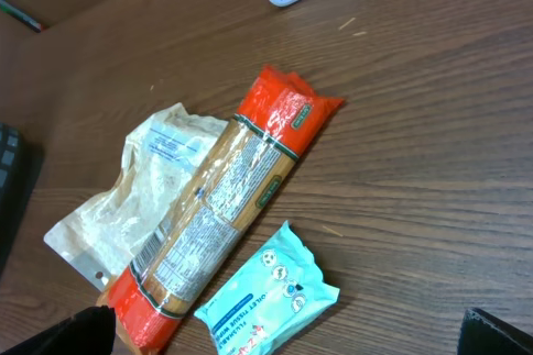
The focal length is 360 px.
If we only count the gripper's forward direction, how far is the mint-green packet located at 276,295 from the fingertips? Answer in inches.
5.7
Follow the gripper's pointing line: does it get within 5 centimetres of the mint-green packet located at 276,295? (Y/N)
N.
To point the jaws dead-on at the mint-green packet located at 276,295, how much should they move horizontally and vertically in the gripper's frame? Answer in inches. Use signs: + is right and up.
[-0.3, -4.4]
